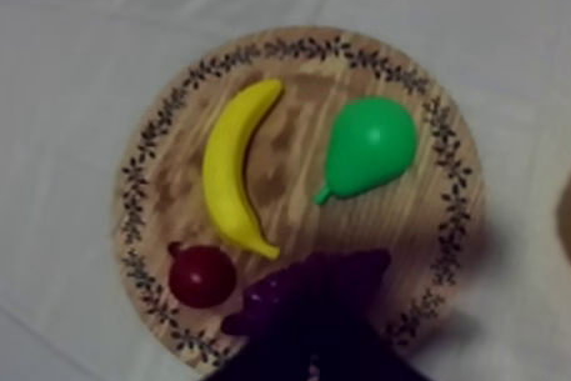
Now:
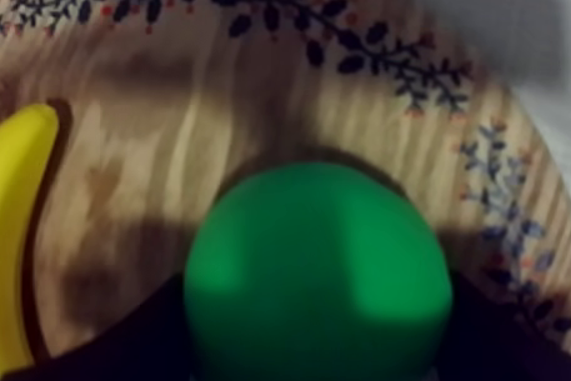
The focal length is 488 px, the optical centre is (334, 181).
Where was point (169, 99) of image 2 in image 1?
[325, 86]
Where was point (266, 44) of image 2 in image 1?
[361, 71]
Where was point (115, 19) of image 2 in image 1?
[308, 58]
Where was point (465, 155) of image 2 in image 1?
[425, 107]
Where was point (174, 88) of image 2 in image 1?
[327, 83]
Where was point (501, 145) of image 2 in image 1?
[438, 104]
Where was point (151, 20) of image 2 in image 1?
[322, 60]
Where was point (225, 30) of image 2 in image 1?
[348, 66]
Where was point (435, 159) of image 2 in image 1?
[415, 108]
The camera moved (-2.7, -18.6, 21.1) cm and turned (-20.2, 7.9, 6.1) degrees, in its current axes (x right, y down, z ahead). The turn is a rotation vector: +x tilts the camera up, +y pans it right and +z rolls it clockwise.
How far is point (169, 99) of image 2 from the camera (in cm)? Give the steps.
Match in image 1: (325, 86)
Lens distortion: too large to triangulate
Depth: about 13.6 cm
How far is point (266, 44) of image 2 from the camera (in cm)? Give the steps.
Match in image 1: (361, 71)
Lens distortion: too large to triangulate
Depth: about 13.1 cm
